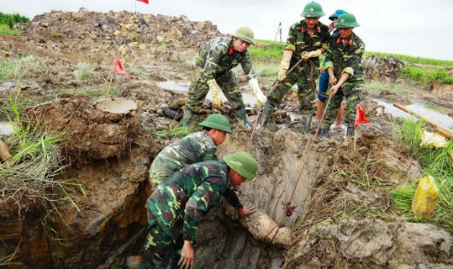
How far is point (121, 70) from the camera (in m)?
4.238
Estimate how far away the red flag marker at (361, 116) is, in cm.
304.3
